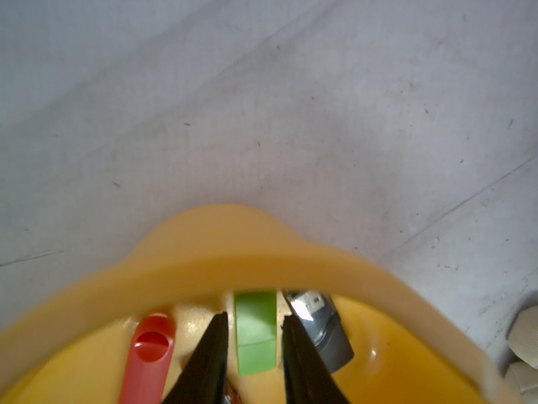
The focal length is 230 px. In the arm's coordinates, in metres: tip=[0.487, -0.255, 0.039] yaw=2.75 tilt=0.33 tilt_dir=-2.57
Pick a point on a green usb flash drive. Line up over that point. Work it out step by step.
Green usb flash drive: pixel (255, 332)
Where the gripper would land: (259, 326)
Error right in the image ≈ -0.002 m
Error up in the image ≈ -0.002 m
Image right, in the arm's axes = (cos(yaw), sin(yaw)) = (cos(2.75), sin(2.75)) = (-0.924, 0.382)
Image up, in the arm's axes = (-sin(yaw), cos(yaw)) = (-0.382, -0.924)
Move = error right * image right + error up * image up = -0.002 * (-0.924, 0.382) + (-0.002) * (-0.382, -0.924) = (0.003, 0.001) m
Goal = tip + move = (0.487, -0.255) + (0.003, 0.001) = (0.490, -0.254) m
Length of the move = sqrt(0.003^2 + 0.001^2) = 0.003 m
Lined up to begin with (within 0.02 m)? 0.003 < 0.02, so yes
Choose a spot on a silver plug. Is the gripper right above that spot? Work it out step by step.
Silver plug: pixel (318, 325)
Where the gripper would land: (259, 326)
Error right in the image ≈ 0.029 m
Error up in the image ≈ -0.007 m
Image right, in the arm's axes = (cos(yaw), sin(yaw)) = (cos(2.75), sin(2.75)) = (-0.924, 0.382)
Image up, in the arm's axes = (-sin(yaw), cos(yaw)) = (-0.382, -0.924)
Move = error right * image right + error up * image up = 0.029 * (-0.924, 0.382) + (-0.007) * (-0.382, -0.924) = (-0.024, 0.018) m
Goal = tip + move = (0.487, -0.255) + (-0.024, 0.018) = (0.463, -0.237) m
Length of the move = sqrt((-0.024)^2 + 0.018^2) = 0.030 m
Lined up (within 0.02 m)? 0.030 >= 0.02, so no
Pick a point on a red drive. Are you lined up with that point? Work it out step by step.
Red drive: pixel (151, 349)
Where the gripper would land: (259, 326)
Error right in the image ≈ -0.045 m
Error up in the image ≈ -0.007 m
Image right, in the arm's axes = (cos(yaw), sin(yaw)) = (cos(2.75), sin(2.75)) = (-0.924, 0.382)
Image up, in the arm's axes = (-sin(yaw), cos(yaw)) = (-0.382, -0.924)
Move = error right * image right + error up * image up = -0.045 * (-0.924, 0.382) + (-0.007) * (-0.382, -0.924) = (0.044, -0.011) m
Goal = tip + move = (0.487, -0.255) + (0.044, -0.011) = (0.531, -0.266) m
Length of the move = sqrt(0.044^2 + (-0.011)^2) = 0.045 m
Lined up (within 0.02 m)? 0.045 >= 0.02, so no
